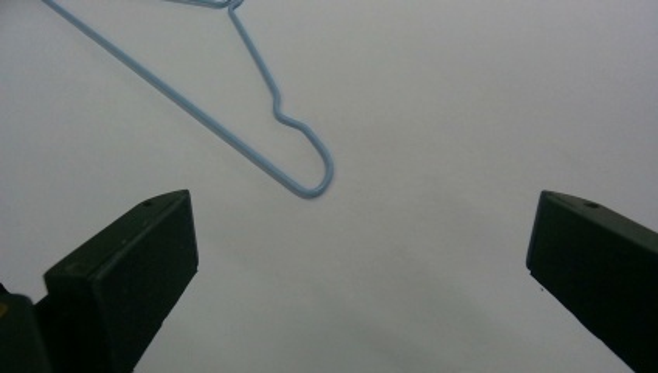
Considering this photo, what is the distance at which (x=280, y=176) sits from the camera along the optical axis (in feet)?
0.705

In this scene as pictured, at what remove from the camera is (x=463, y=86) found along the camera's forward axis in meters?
0.250

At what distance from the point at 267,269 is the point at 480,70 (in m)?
0.215

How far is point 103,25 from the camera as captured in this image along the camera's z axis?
0.984 ft

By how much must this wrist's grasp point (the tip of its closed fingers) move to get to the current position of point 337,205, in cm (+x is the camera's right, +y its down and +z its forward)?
(-0.3, 0.3, 9.1)

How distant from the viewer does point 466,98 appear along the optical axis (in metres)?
0.244

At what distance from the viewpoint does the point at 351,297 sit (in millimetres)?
176

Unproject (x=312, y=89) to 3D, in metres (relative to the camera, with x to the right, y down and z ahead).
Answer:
(-0.011, -0.074, 0.253)

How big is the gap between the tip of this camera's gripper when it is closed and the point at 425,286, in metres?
0.090

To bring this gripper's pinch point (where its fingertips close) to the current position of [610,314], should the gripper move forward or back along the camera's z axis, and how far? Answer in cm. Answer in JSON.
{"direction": "back", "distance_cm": 4.1}

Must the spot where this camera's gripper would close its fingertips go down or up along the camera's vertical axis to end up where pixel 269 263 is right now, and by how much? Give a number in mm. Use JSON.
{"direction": "down", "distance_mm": 34}

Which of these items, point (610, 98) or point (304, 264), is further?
point (610, 98)

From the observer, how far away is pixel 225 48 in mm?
280

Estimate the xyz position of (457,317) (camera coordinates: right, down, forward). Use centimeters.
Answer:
(6.6, 6.6, 17.0)

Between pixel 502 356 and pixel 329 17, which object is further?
pixel 329 17

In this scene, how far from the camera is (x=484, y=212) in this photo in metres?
0.198

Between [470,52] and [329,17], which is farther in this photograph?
[329,17]

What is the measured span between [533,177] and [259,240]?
172mm

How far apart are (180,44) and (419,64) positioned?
0.656ft

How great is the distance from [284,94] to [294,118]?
0.027 metres

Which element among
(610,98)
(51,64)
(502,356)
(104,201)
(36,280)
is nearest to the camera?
(502,356)

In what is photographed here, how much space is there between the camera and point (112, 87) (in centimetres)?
26.2

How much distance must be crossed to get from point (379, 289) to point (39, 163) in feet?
0.782

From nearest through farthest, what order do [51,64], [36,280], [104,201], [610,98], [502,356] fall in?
[502,356]
[36,280]
[104,201]
[610,98]
[51,64]

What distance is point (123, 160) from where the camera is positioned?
22.6cm

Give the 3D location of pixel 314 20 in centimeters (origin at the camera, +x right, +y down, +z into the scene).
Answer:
(-1.2, -14.7, 29.6)

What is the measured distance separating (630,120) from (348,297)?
228 millimetres
